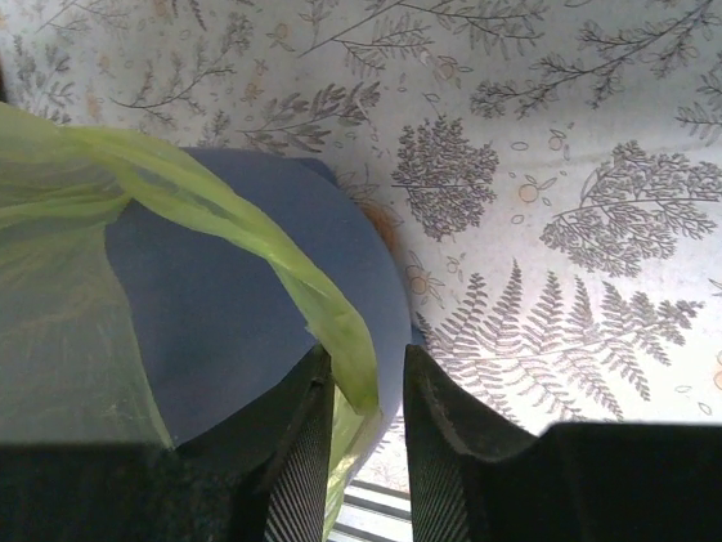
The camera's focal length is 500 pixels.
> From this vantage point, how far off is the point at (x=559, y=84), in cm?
23.0 centimetres
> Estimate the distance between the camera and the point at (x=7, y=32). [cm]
45.2 centimetres
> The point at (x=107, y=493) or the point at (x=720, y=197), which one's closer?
the point at (x=107, y=493)
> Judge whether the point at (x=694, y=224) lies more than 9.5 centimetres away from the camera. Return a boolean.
true
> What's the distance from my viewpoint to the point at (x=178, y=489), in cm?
3.9 centimetres
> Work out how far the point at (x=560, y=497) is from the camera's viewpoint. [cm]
3.4 centimetres
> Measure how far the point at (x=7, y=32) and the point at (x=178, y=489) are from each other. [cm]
55.9 centimetres
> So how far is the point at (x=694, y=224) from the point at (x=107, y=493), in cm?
24.6 centimetres
